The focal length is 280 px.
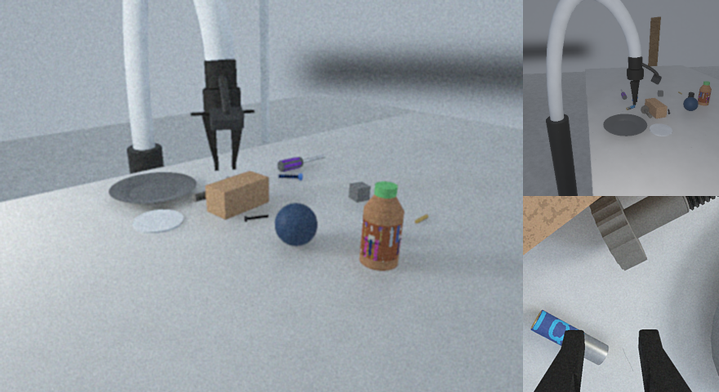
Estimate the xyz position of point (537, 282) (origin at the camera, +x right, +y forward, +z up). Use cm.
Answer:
(-5.1, 16.7, 0.7)

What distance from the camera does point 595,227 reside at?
15.3 centimetres

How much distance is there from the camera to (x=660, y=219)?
126 mm

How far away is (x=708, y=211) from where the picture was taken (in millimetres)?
152

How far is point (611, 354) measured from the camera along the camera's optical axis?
194mm

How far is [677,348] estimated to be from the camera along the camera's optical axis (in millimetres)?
194

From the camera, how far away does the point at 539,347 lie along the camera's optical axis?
7.46 inches

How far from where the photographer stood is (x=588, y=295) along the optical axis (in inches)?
6.79

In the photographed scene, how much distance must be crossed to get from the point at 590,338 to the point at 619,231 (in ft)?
0.28

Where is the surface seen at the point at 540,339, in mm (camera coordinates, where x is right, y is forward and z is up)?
(-55, 186, -31)

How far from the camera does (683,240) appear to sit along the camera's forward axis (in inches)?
6.24

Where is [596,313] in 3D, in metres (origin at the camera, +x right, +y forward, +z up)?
(-0.016, 0.178, -0.012)

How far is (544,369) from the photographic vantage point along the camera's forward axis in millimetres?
198
